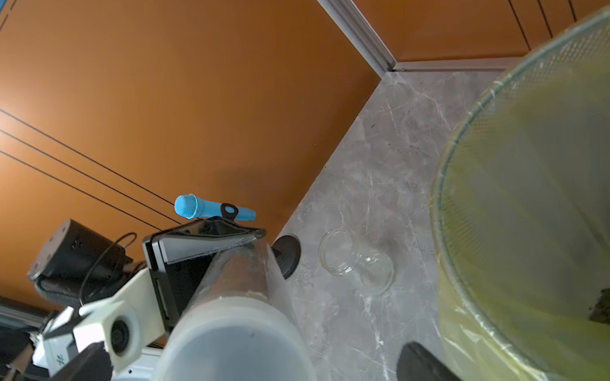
What is the depth value of the spot at 118,89?
=> 0.580 meters.
What is the depth value of the spot at 317,335?
=> 0.615 meters.
What is the depth value of the spot at 86,262?
=> 0.230 meters.
What is the depth value of the spot at 493,365?
=> 0.198 meters.
What is the depth value of the spot at 516,160?
=> 0.297 meters.
